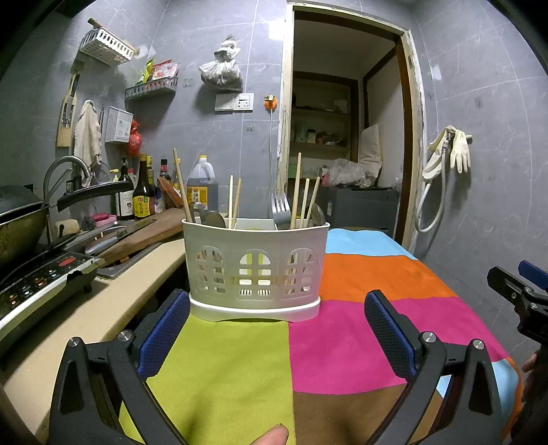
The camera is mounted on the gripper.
Operator: The white slotted plastic utensil caddy width? Answer in cm. Return JSON.
Robot: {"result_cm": 17.3}
Operator: In terms of depth, which comes first from the camera: the white slotted plastic utensil caddy or the metal fork? Return JSON.
Robot: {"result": "white slotted plastic utensil caddy"}
